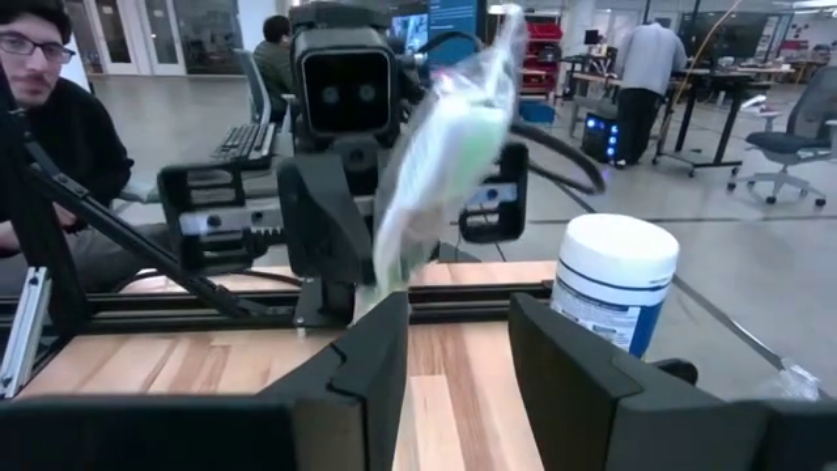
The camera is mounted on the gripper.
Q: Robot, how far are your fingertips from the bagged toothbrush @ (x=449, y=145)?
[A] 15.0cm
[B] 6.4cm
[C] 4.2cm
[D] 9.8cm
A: [C]
